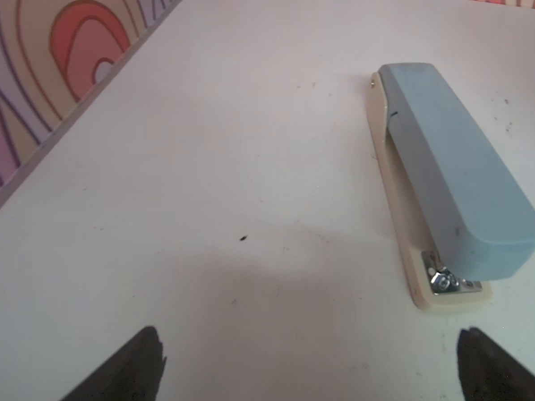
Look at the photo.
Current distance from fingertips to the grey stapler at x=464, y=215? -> About 8.0 centimeters
